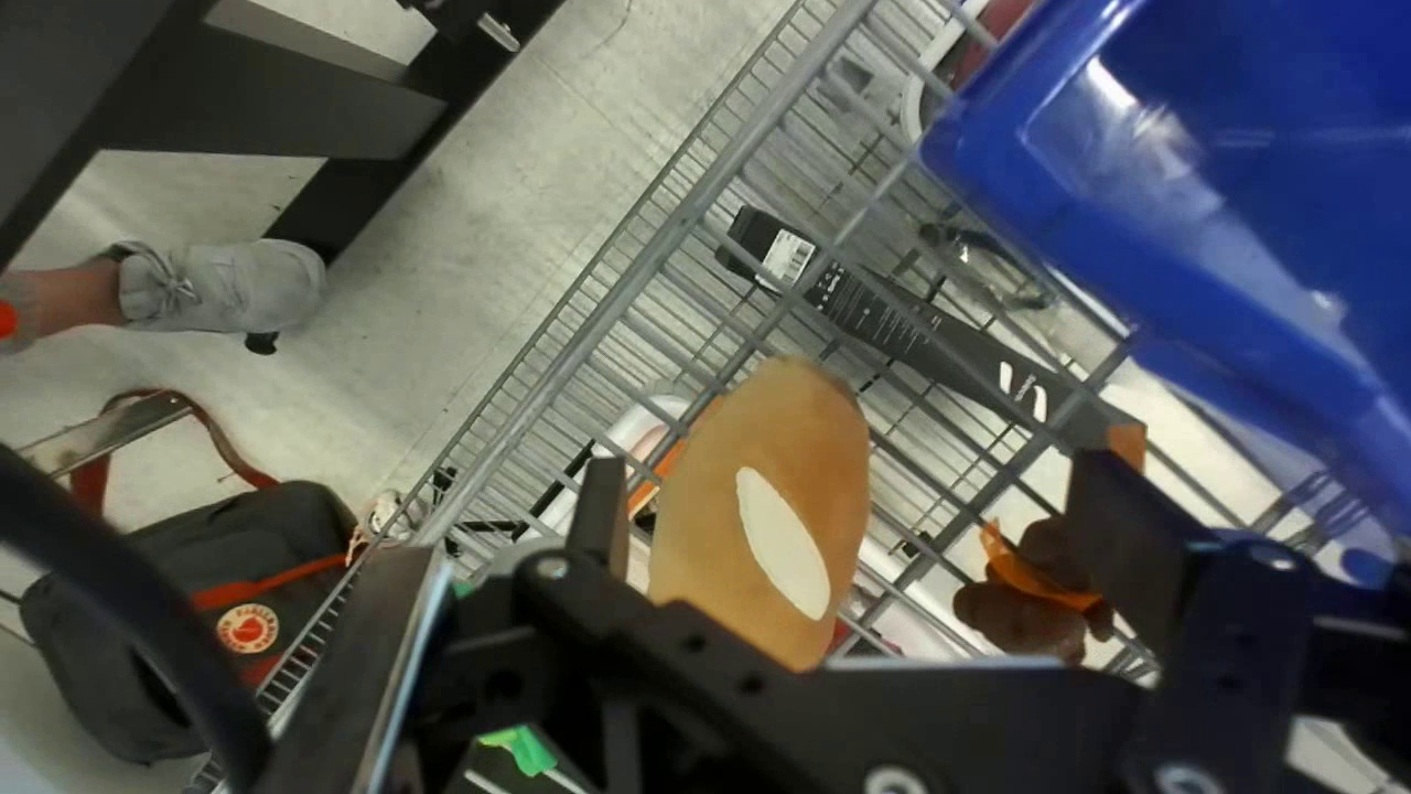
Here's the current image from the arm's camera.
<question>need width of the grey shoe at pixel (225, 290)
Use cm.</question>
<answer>Probably around 8.3 cm.</answer>
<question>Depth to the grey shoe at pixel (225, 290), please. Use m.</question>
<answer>I'd say 0.783 m.</answer>
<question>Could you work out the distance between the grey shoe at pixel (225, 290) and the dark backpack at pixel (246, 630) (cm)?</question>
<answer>39.2 cm or so.</answer>
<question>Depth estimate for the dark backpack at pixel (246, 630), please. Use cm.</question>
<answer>91.3 cm.</answer>
